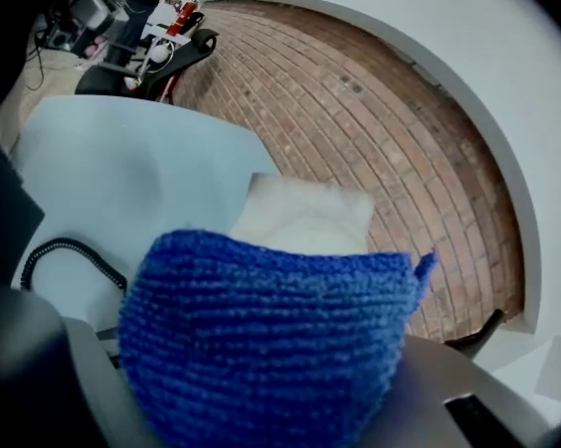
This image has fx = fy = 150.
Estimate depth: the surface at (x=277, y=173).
about 60.9 centimetres
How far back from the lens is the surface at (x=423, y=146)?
about 32.0 centimetres
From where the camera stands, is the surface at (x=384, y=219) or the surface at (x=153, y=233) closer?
the surface at (x=153, y=233)
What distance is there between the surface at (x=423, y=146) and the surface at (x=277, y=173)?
about 53.3 centimetres
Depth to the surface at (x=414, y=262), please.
about 37.7 centimetres
